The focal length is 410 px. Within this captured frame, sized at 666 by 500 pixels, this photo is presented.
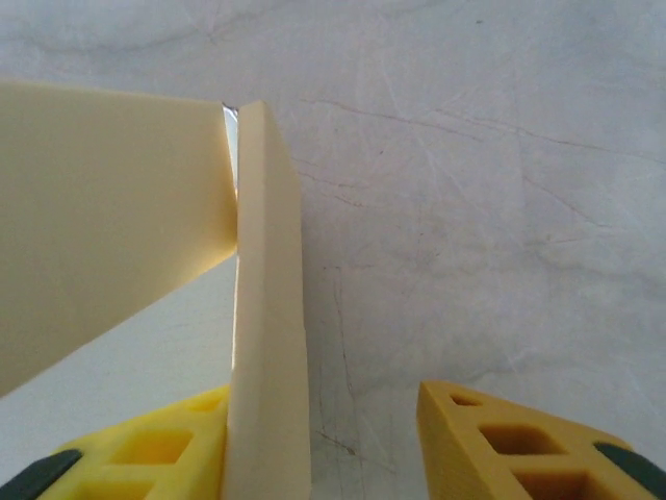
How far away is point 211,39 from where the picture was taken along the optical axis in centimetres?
19.3

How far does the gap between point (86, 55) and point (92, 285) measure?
0.20 metres

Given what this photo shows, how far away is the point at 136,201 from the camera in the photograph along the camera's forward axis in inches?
3.23

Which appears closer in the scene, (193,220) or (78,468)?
(78,468)

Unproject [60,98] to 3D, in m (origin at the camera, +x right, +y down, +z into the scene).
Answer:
(-0.046, -0.027, 0.070)

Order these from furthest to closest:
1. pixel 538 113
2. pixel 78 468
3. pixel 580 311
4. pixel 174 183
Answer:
pixel 538 113, pixel 580 311, pixel 174 183, pixel 78 468

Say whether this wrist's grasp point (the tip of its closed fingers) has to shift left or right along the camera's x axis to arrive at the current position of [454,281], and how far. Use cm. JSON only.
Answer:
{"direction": "right", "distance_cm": 3.8}

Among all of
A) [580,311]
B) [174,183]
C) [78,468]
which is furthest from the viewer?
[580,311]

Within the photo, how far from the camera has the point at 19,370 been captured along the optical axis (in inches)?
2.43

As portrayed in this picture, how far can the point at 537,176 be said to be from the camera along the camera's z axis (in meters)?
0.13

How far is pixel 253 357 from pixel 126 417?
104 mm

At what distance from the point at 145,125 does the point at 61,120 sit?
0.057 feet

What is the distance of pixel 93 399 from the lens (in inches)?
6.13

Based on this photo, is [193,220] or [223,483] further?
[193,220]

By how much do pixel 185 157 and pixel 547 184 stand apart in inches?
4.27

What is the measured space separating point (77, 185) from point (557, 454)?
90 mm

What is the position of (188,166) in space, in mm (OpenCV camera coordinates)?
(-32, -20, 95)

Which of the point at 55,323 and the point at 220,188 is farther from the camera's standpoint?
the point at 220,188

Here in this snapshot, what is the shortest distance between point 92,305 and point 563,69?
15.7 centimetres

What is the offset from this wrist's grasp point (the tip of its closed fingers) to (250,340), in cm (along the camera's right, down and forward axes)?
(-1.6, -1.8, -1.6)

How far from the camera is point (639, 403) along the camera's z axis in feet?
0.35

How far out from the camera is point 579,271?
0.392 feet

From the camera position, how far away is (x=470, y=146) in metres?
0.14

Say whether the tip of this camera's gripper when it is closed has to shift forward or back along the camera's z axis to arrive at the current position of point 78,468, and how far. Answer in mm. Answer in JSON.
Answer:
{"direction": "back", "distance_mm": 33}

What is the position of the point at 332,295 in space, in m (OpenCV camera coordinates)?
(0.001, 0.015, 0.140)

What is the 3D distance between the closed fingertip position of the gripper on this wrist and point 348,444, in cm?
4.0

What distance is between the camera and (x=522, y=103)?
13.9 cm
